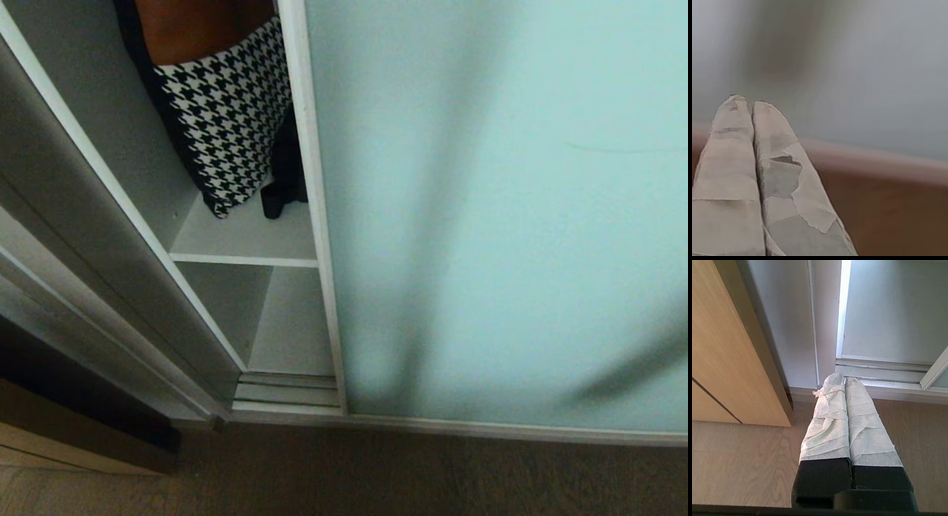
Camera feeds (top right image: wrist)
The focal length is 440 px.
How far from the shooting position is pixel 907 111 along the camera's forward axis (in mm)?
619

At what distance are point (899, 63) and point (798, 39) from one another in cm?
11.2

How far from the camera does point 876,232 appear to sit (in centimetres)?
86.1

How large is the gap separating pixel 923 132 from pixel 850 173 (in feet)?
0.708

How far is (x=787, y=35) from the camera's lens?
458 millimetres

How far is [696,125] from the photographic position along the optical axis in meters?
0.724

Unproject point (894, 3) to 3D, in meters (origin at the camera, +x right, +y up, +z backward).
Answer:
(0.060, 0.107, -0.406)

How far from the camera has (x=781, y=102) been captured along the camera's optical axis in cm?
61.1

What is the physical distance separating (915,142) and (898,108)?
135mm

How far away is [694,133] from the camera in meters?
0.758

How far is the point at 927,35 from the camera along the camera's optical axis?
0.451 metres

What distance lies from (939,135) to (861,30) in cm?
29.9

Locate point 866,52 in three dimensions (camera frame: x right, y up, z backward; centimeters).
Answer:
(4.4, 7.8, -48.5)

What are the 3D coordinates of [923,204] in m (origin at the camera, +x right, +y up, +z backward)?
(0.185, -0.143, -0.902)

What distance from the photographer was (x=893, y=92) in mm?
569

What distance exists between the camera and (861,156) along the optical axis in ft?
2.620
